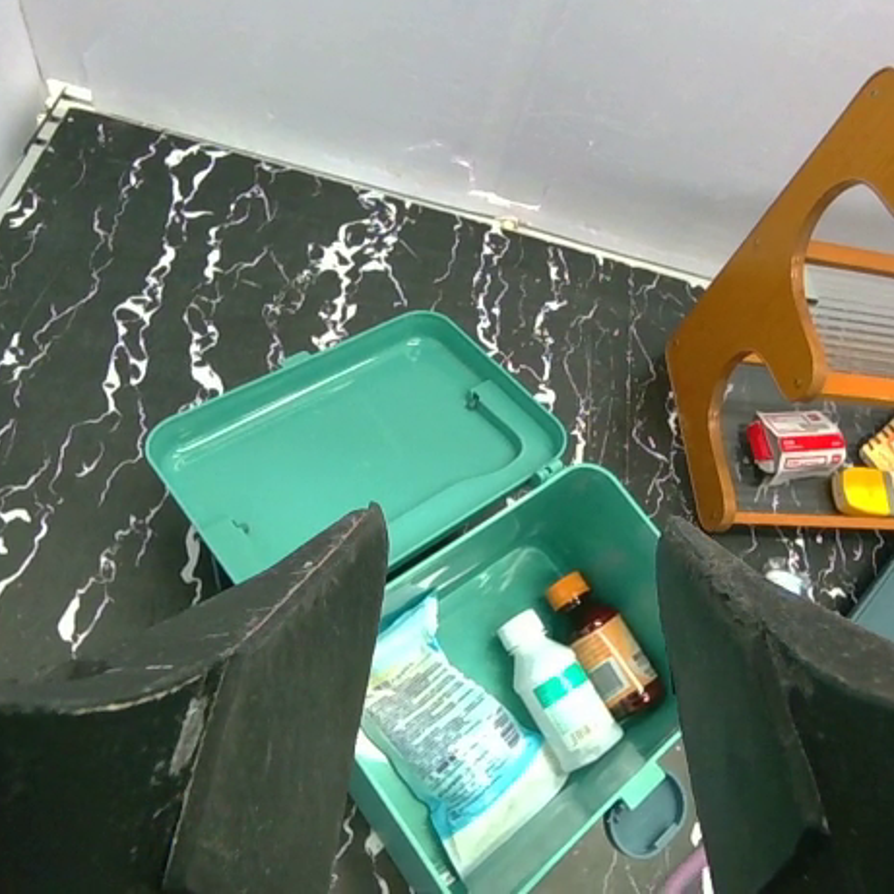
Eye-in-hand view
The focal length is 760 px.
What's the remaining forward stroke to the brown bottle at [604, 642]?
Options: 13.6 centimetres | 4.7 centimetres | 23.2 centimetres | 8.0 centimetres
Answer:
13.6 centimetres
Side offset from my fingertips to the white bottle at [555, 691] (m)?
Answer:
0.019 metres right
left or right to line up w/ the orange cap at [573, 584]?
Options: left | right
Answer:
right
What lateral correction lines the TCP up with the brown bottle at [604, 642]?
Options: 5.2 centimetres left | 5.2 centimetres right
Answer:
5.2 centimetres right
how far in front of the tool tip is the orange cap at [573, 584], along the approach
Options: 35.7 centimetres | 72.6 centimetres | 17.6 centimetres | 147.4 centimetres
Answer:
17.6 centimetres
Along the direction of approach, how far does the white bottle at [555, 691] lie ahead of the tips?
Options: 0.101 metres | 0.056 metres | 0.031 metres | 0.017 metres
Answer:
0.101 metres
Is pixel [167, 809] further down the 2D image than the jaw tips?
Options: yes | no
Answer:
yes
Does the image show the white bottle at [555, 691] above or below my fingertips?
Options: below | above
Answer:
below
